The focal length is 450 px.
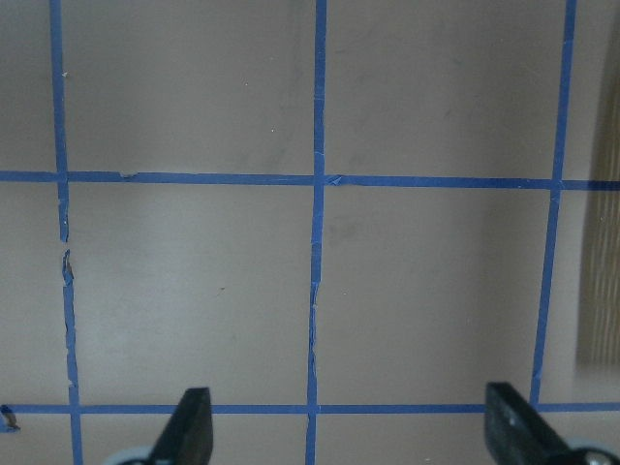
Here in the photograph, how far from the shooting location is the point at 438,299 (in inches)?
18.18

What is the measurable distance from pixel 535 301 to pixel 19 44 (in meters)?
0.557

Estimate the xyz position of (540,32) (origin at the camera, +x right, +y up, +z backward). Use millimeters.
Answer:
(216, 190, -425)

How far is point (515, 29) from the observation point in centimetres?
42.4

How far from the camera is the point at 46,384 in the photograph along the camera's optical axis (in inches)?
18.03

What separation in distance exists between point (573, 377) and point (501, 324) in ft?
0.342

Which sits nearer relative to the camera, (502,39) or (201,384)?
(502,39)

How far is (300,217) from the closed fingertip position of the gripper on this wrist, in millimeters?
293

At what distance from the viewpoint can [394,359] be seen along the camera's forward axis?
47.0 cm

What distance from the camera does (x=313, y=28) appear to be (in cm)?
41.7

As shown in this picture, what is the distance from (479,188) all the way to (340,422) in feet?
0.926

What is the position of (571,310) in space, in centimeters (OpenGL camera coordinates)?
(27.0, -8.1, -46.9)

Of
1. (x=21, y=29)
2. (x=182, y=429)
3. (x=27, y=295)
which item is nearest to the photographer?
(x=182, y=429)

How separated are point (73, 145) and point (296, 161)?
21.1cm

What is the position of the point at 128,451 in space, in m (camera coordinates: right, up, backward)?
(-0.194, -0.231, -0.473)

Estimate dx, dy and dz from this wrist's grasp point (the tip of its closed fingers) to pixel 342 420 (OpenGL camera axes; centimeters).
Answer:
(2.0, -14.2, -31.8)

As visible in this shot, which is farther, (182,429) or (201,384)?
(201,384)

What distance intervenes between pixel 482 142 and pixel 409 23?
133 millimetres

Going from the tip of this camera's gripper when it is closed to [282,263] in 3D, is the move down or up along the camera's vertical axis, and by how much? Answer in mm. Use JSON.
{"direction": "up", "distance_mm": 26}

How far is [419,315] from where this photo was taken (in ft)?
1.521

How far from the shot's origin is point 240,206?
0.439 meters

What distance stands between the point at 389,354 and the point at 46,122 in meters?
0.403

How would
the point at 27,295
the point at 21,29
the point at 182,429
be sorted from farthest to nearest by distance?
the point at 27,295
the point at 21,29
the point at 182,429

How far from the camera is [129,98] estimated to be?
0.419 meters

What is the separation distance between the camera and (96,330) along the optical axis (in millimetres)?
452

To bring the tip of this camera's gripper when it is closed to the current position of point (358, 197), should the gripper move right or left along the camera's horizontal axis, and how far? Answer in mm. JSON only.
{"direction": "right", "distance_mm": 34}

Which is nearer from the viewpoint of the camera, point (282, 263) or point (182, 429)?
point (182, 429)
